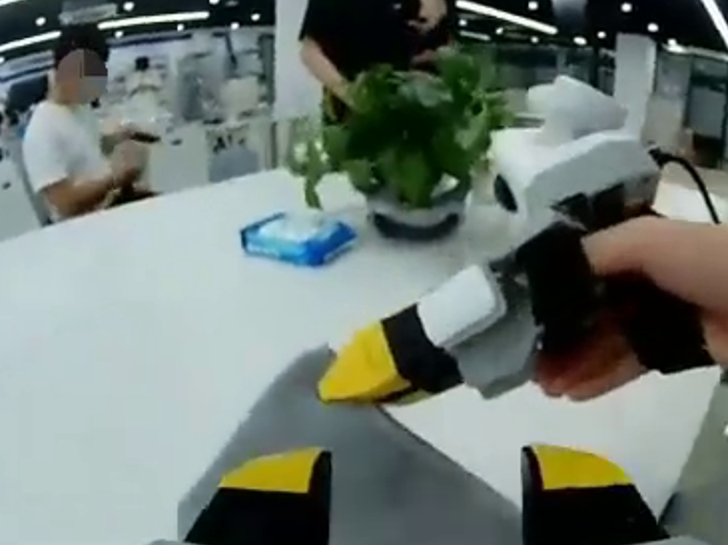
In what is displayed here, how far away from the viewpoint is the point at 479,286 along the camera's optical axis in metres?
0.149

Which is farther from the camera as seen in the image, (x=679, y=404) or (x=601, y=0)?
(x=601, y=0)

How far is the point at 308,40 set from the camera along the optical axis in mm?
1396

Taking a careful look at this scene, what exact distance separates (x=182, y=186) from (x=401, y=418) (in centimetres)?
259.4

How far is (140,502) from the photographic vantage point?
25.9 cm

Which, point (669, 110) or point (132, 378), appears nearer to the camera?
point (132, 378)

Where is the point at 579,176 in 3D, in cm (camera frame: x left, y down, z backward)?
(-8.7, -3.9, -15.3)

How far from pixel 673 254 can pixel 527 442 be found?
239 millimetres

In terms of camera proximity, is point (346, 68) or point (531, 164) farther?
point (346, 68)

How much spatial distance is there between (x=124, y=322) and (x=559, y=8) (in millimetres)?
2163

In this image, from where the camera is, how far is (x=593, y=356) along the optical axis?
16.8 centimetres

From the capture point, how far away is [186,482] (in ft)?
0.930

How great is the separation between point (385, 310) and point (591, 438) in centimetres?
28.5

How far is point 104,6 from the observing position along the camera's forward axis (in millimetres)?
3847

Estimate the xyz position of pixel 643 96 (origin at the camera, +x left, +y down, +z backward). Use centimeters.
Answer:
(-349.3, -228.1, -420.1)

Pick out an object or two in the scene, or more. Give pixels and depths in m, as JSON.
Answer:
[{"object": "white table", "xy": [62, 386], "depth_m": 0.372}, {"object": "blue packet", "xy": [300, 236], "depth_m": 0.642}, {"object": "potted plant", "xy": [411, 134], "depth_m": 0.603}]

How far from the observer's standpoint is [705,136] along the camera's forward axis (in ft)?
13.753

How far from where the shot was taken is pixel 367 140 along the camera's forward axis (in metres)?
0.638
